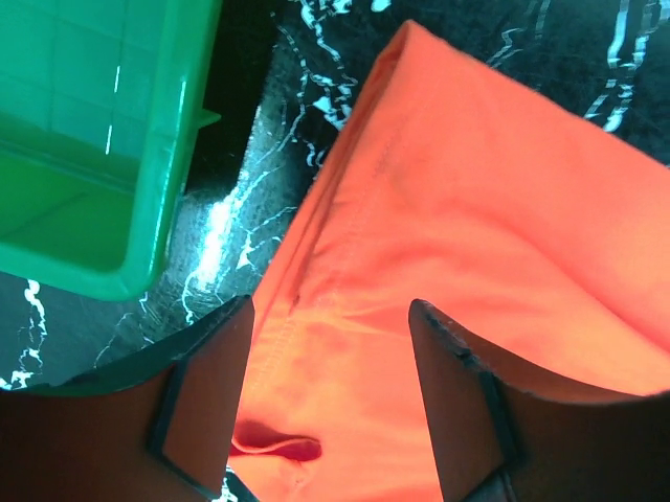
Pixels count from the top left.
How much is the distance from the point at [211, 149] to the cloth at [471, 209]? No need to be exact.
approx. 12 cm
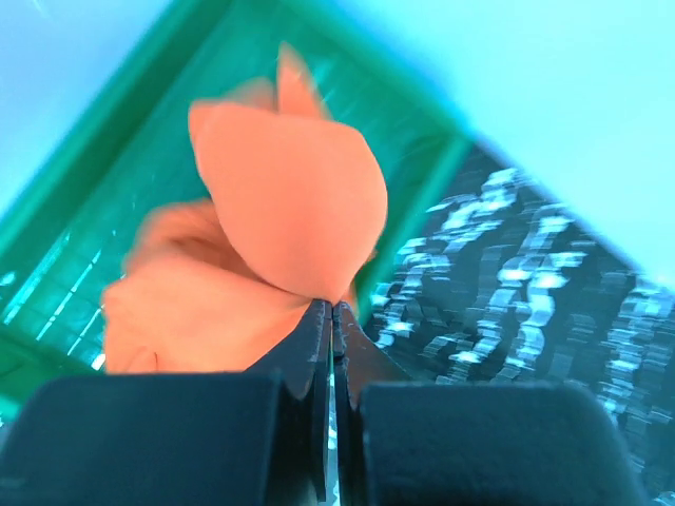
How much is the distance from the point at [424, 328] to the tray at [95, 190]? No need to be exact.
approx. 32 cm
